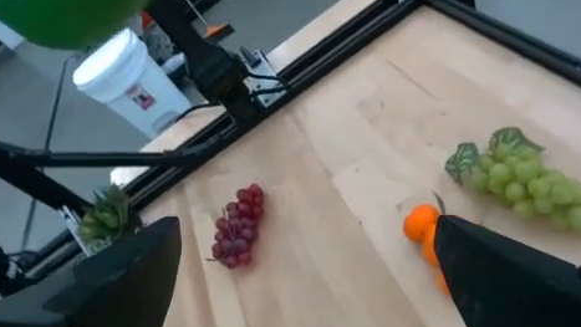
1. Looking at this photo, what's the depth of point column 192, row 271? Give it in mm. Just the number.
611
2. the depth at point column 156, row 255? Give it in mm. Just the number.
86
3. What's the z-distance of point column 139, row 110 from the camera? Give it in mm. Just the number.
2382
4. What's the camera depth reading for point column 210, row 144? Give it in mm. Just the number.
738
